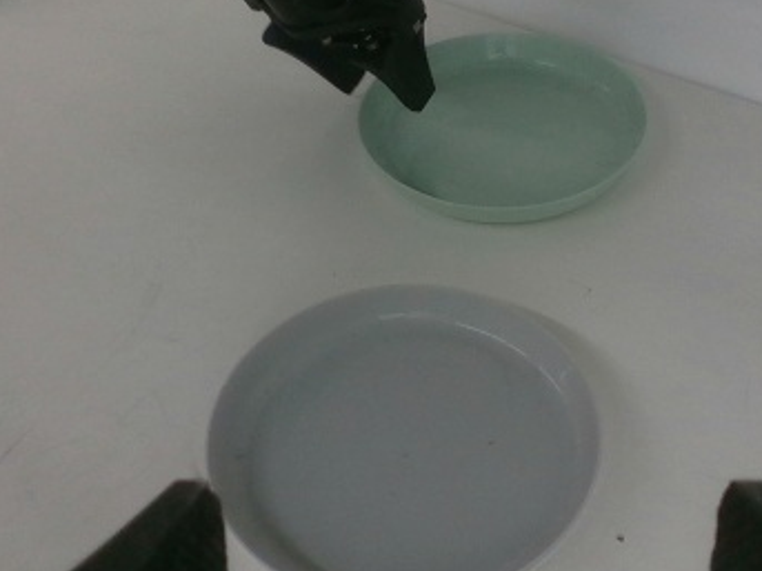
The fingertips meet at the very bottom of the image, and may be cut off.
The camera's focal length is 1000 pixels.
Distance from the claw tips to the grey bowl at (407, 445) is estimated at thirty-seven centimetres.
